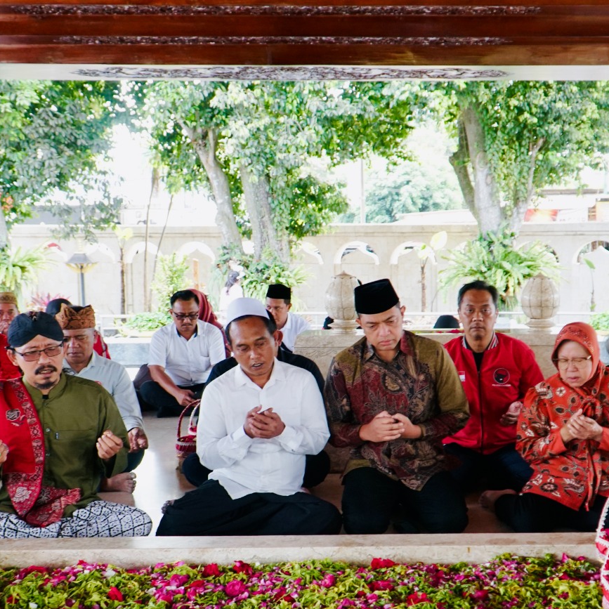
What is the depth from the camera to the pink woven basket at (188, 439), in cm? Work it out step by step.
Opposite edges: (189, 404), (184, 458)
Physical size across the line of sight ~ 34.1 cm
Apparent size = sqrt((189 - 184)**2 + (458 - 404)**2) = 54 px
Focal length ~ 880 px
Depth = focal length * physical size / apparent size = 880 * 34.1 / 54 = 555.7 cm
